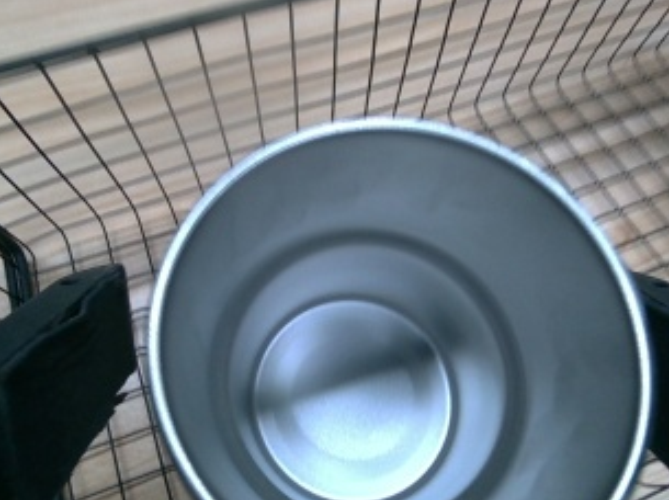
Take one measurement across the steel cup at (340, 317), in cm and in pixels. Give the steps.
Actual size ~ 7.4 cm
Opposite edges: (152, 316), (641, 320)
Size in the image = sqrt((641 - 152)**2 + (320 - 316)**2) = 489 px
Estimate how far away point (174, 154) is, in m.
0.193
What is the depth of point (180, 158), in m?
0.191
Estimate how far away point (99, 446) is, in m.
0.146
